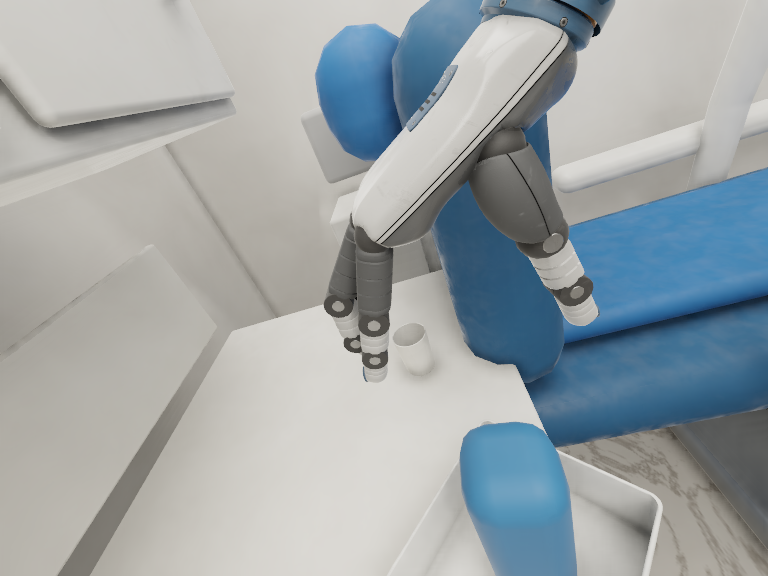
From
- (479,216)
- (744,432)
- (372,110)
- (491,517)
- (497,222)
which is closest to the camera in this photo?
(497,222)

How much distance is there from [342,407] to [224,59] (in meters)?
1.281

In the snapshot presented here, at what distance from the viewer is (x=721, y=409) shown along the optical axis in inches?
26.01

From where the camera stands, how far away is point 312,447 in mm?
641

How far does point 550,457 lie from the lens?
0.289 meters

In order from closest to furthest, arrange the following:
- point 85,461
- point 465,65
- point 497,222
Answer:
point 465,65
point 497,222
point 85,461

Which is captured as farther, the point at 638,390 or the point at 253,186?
the point at 253,186

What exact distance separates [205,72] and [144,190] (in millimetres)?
818

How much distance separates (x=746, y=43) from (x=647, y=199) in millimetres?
661

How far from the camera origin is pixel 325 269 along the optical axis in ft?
5.518

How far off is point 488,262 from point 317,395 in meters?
0.470

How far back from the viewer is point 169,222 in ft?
4.189

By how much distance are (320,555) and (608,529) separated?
14.90 inches

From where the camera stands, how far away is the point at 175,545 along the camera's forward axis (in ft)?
1.876

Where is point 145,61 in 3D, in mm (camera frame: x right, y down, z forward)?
(-314, -298, 447)

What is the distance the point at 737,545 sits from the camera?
97.9 centimetres

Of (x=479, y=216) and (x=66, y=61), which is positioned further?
(x=479, y=216)

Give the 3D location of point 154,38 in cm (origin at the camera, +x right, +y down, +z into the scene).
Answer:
(-32.4, -35.2, 47.9)

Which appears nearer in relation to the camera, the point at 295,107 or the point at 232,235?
the point at 295,107

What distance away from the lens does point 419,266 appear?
1312mm

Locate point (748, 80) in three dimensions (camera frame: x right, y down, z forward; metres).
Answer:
(1.036, -0.590, 0.965)

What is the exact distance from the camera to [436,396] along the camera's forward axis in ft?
2.104

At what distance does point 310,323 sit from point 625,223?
0.976 m
